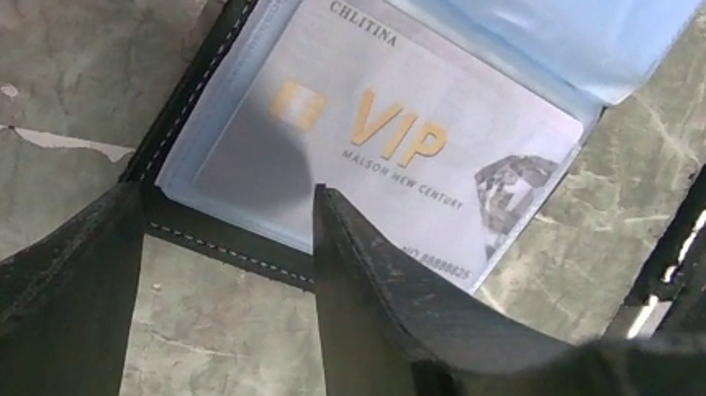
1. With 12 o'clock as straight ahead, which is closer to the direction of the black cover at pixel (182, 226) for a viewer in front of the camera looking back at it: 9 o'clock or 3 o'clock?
3 o'clock.
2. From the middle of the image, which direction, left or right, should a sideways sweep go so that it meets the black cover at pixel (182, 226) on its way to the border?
Left.
